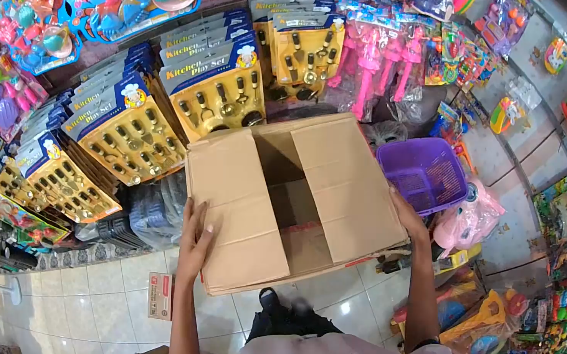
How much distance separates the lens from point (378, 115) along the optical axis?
4.759 feet

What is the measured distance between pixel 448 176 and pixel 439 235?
0.309 metres

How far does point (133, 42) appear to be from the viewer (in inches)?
23.45

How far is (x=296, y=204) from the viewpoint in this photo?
801 mm

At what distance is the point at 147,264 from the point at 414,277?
68.41 inches

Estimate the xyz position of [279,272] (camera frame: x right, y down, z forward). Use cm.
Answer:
(-0.6, 17.0, 39.8)

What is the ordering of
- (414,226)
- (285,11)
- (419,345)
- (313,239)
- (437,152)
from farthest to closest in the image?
(437,152) > (285,11) > (313,239) > (414,226) > (419,345)

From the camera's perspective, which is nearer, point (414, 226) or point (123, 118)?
point (414, 226)

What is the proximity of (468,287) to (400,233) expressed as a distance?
3.894 ft

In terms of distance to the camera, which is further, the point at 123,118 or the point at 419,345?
the point at 123,118

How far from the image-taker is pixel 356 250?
44.2 cm

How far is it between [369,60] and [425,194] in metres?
0.636

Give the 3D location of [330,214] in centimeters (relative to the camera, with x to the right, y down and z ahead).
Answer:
(9.7, 7.6, 47.5)

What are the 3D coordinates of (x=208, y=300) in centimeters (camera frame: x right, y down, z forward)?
(-50.5, 86.8, 141.8)

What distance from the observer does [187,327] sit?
0.351 meters

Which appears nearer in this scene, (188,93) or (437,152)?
(188,93)

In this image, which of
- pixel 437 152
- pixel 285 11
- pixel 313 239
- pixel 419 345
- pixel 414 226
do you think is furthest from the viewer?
pixel 437 152

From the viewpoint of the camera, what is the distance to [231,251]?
434 millimetres

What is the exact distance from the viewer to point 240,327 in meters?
1.195

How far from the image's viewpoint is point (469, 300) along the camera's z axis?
33.91 inches

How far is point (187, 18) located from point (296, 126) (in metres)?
0.533

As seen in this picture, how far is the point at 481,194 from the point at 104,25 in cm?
131.7

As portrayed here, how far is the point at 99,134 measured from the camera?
1.772 ft
